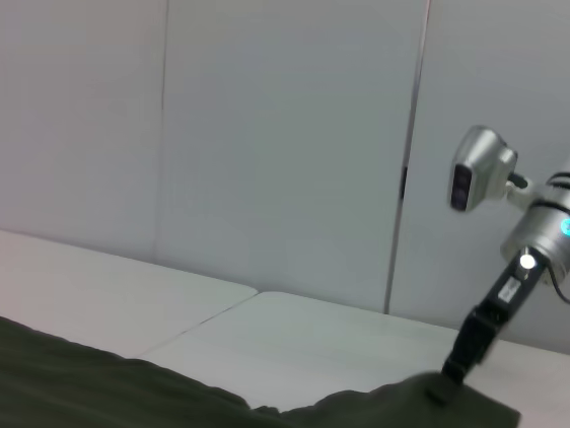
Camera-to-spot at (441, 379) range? Roughly 21.8 inches
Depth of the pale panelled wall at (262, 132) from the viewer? Roughly 33.1 inches
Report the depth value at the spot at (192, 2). Roughly 33.8 inches
